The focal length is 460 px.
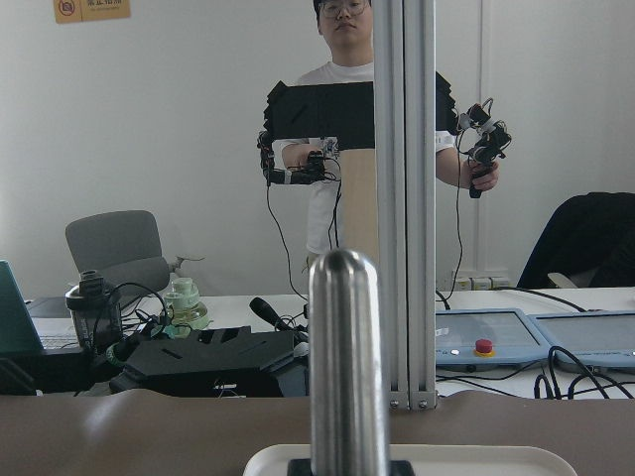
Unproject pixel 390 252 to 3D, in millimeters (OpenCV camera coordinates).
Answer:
(79, 13, 505)

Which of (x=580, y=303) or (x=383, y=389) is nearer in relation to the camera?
(x=383, y=389)

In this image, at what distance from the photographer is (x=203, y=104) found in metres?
2.430

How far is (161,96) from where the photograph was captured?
2.428m

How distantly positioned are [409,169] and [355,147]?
62.3 centimetres

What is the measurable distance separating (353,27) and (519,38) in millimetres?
1309

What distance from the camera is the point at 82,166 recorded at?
2.533m

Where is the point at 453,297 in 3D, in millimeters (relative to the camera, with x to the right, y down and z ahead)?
(347, 144, 1179)

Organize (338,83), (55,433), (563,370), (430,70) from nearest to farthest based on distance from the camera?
(430,70) → (55,433) → (563,370) → (338,83)

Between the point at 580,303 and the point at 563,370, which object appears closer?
the point at 563,370

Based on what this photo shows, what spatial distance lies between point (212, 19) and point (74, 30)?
723mm

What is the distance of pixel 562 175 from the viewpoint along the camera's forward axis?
2.410 metres

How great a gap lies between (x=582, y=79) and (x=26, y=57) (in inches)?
112.61

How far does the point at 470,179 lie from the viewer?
1.319 metres

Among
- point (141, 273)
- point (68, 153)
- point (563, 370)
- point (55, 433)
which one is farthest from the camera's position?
point (68, 153)

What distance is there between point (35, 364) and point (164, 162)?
6.019ft

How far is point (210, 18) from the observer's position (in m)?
2.328

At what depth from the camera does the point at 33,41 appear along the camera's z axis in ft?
7.835

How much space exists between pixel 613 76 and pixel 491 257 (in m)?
1.074

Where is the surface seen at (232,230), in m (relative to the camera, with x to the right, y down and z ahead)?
(-0.477, -0.057, 2.583)

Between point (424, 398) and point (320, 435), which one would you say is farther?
point (424, 398)

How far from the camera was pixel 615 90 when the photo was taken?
2299mm

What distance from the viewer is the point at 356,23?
1.366m
